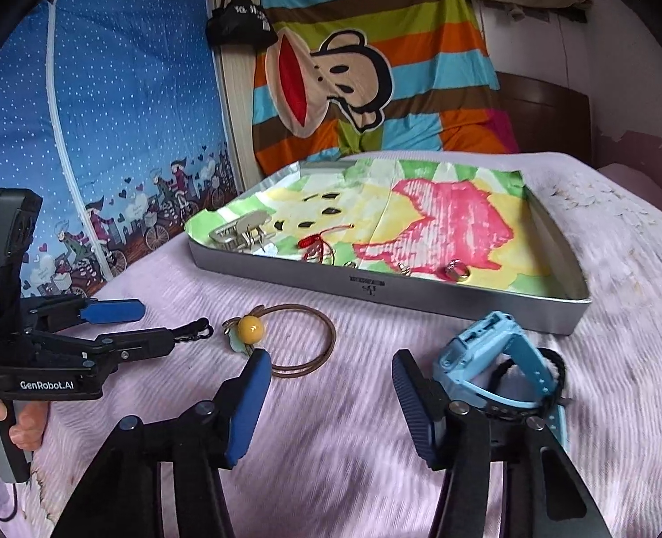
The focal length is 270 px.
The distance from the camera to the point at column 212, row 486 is 4.3 cm.
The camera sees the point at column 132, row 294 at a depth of 20.4 cm.
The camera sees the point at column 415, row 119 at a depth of 108.0 cm.
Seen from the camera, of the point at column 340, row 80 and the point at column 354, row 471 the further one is the point at column 340, row 80.
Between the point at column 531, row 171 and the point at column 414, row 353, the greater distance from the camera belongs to the point at column 531, row 171.
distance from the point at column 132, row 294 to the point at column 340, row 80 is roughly 140.4 cm
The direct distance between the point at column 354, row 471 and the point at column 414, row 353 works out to 7.6 cm.
